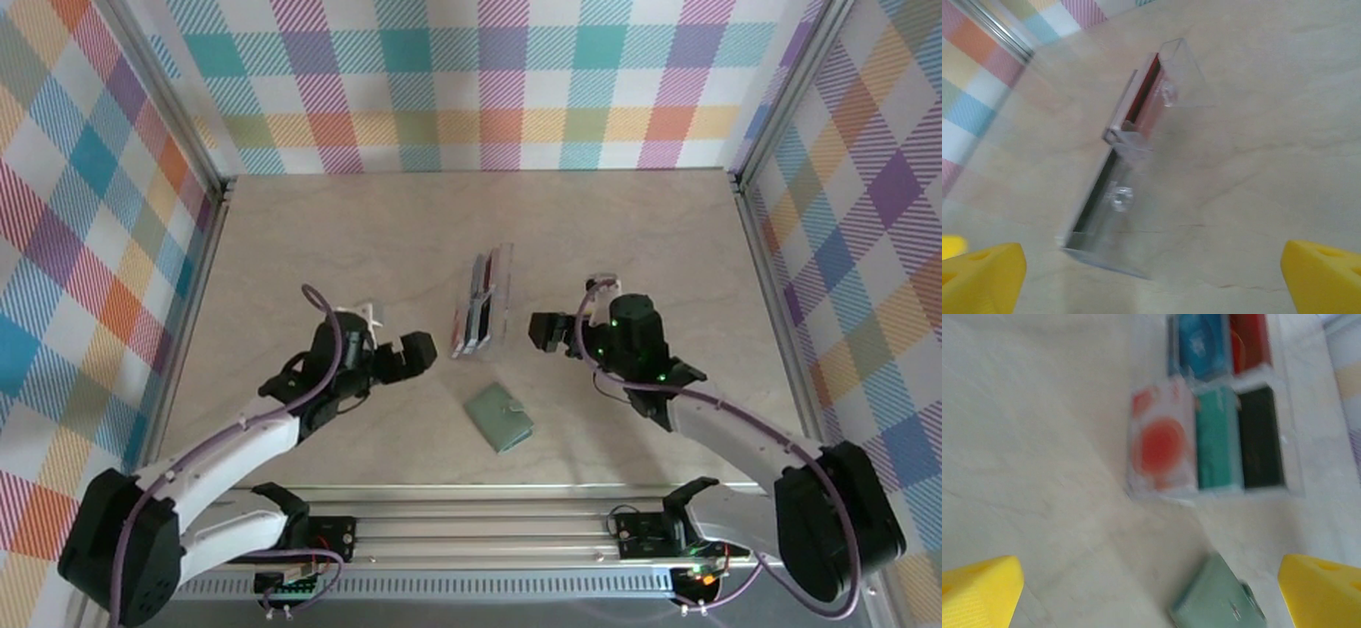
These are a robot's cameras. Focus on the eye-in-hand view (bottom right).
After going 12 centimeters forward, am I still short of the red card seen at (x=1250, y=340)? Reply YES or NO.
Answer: YES
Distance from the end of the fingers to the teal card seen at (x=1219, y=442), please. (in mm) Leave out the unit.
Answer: 131
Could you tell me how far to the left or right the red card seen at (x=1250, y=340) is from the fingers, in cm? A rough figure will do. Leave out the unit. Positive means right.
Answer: +9
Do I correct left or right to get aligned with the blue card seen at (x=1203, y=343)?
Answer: right
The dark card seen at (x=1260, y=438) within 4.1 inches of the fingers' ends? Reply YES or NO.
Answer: NO
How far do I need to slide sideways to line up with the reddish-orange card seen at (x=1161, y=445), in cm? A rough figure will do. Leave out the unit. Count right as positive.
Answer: +1
